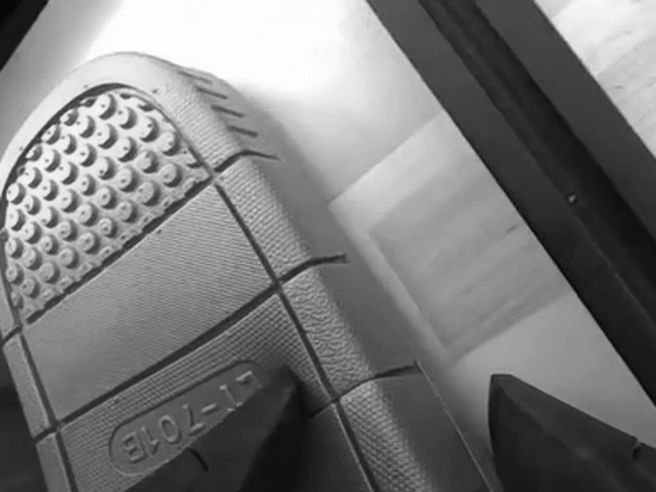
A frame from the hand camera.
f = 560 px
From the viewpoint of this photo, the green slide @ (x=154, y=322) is 11.3 cm away.
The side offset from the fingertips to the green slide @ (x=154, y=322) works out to 5.2 cm left.
